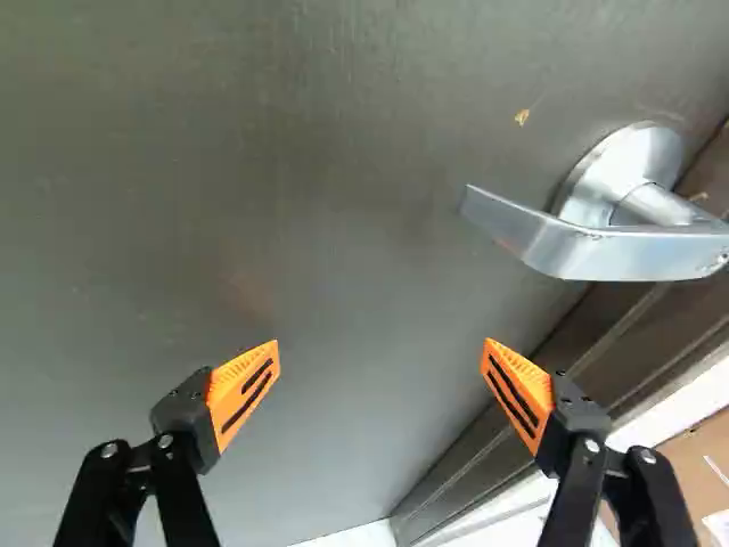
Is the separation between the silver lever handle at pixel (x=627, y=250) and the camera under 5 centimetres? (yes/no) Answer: no
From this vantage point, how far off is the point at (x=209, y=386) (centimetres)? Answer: 12.3
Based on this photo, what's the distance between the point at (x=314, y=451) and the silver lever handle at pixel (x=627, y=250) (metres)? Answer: 0.354
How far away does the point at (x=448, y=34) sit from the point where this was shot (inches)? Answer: 4.1
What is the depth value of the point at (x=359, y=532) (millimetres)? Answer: 722
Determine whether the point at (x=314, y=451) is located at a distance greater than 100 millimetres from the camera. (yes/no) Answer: yes
